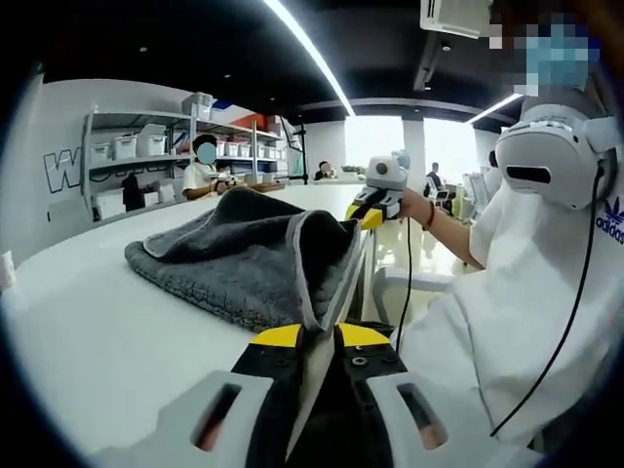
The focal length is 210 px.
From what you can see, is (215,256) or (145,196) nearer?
(215,256)

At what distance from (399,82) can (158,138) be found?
4.467m

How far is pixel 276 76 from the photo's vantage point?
304.1cm

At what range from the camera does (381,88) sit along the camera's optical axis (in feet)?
11.865

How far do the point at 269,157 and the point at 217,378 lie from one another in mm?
4640

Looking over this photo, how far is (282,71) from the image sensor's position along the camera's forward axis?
2.886 metres

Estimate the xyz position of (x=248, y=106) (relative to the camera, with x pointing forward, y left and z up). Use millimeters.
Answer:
(3768, 1499, 2829)

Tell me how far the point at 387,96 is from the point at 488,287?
5.300 metres

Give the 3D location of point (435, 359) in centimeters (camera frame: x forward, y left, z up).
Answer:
(17.1, -13.5, -14.1)

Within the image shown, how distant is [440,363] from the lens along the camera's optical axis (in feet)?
0.530

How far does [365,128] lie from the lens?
501.2 cm

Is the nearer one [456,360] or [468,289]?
[456,360]

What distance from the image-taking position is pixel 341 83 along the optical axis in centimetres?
350.1

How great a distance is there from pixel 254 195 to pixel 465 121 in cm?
651.6

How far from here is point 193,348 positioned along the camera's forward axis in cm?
11.0

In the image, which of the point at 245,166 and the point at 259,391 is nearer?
the point at 259,391

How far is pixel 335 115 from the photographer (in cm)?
502.4

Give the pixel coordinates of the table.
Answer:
(88, 322)
